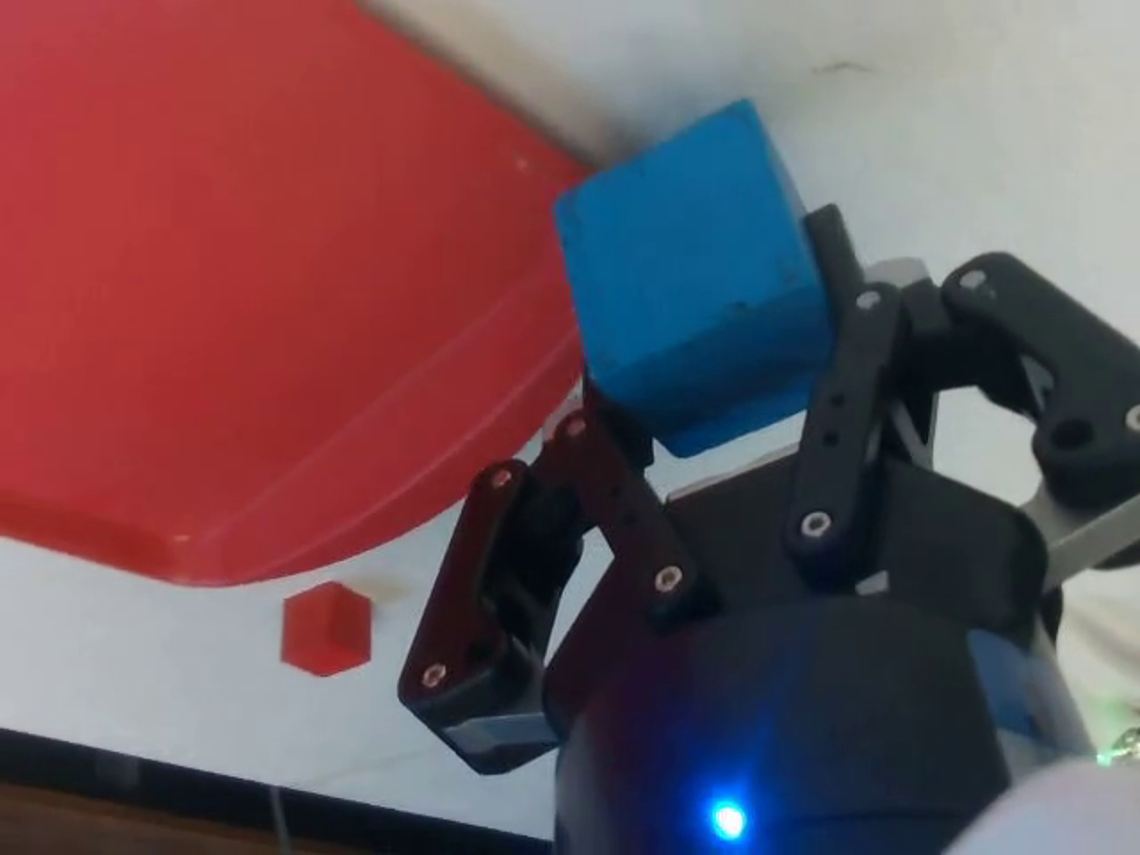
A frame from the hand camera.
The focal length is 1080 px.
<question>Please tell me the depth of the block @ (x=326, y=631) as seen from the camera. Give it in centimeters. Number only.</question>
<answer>47.0</answer>
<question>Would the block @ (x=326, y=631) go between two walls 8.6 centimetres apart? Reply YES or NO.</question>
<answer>YES</answer>
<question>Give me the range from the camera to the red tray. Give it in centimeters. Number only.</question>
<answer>33.0</answer>
